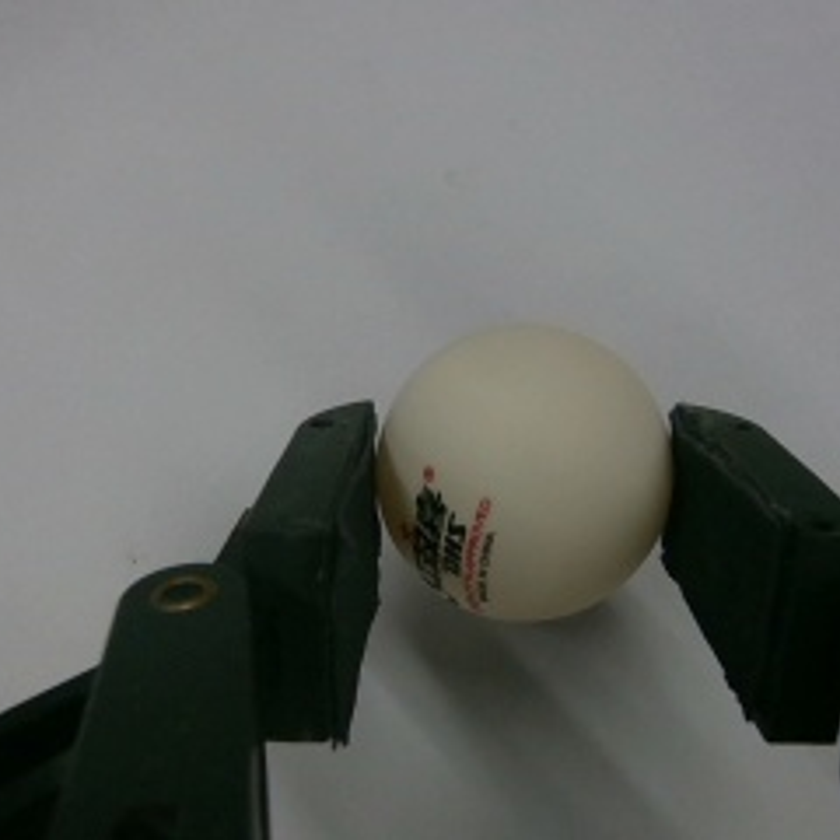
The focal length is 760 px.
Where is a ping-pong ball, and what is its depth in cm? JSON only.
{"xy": [526, 463], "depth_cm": 8.0}
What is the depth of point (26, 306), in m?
0.138
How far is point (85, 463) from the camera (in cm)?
12.6
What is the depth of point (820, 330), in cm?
14.9
